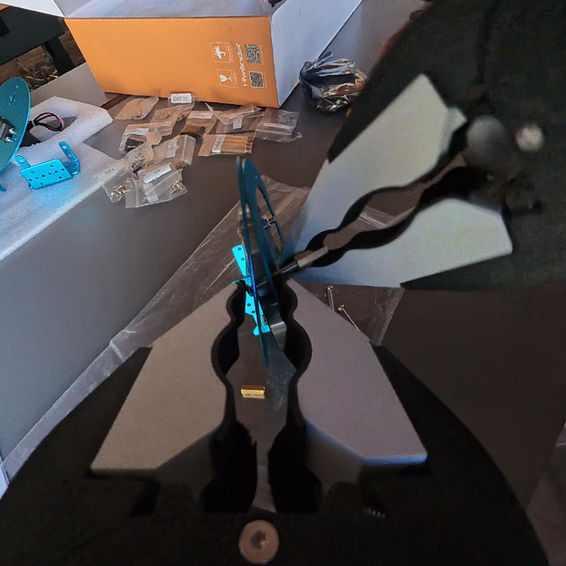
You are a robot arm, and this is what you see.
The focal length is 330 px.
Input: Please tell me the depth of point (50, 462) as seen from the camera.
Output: Close to 5.9 cm.
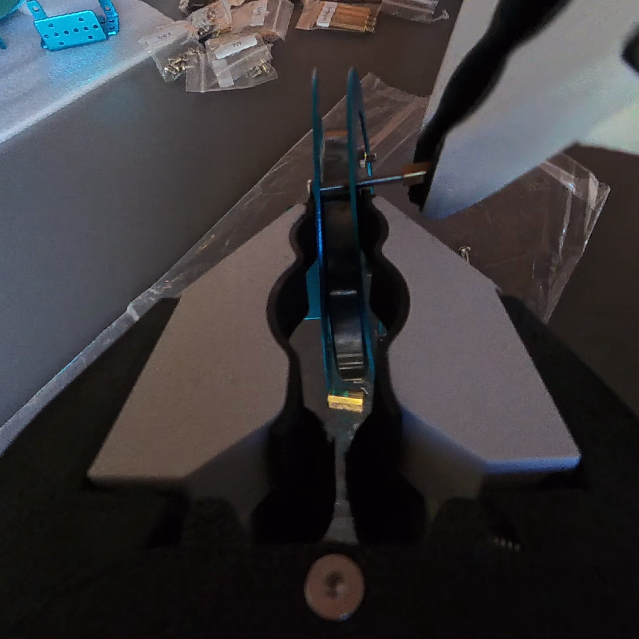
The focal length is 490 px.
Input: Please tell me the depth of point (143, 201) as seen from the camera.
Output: Close to 28.2 cm.
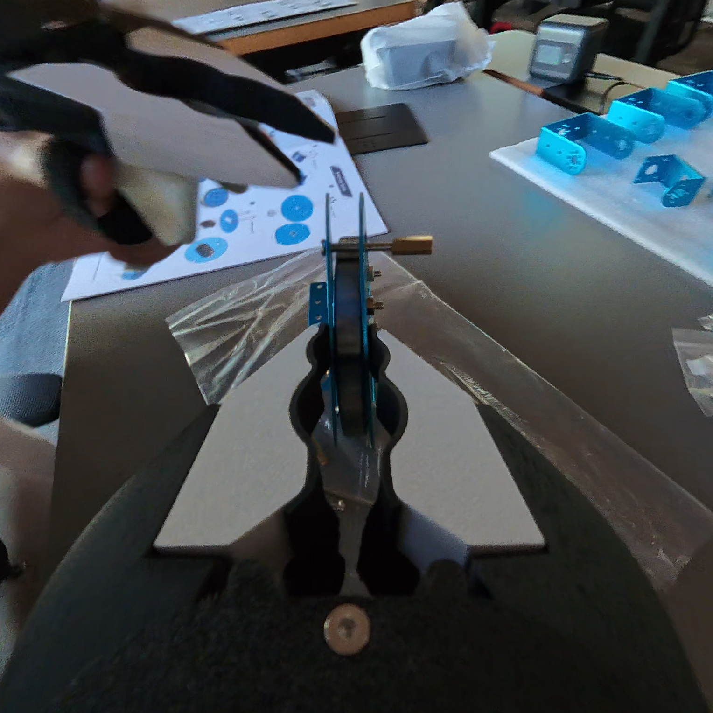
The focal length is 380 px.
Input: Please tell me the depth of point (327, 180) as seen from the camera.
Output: Close to 41.1 cm.
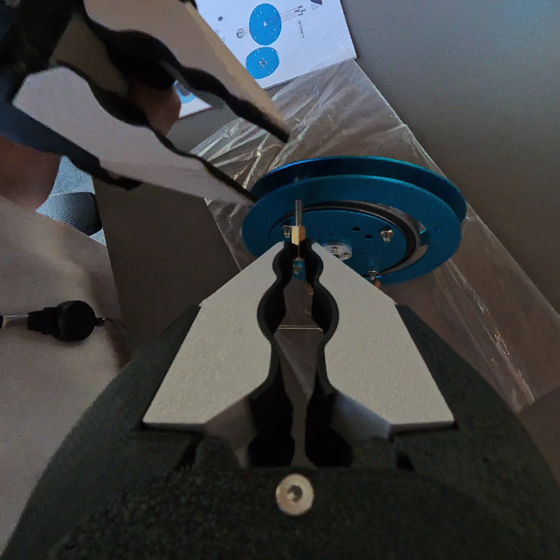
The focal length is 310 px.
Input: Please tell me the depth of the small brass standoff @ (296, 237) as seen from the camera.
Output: Close to 13.9 cm.
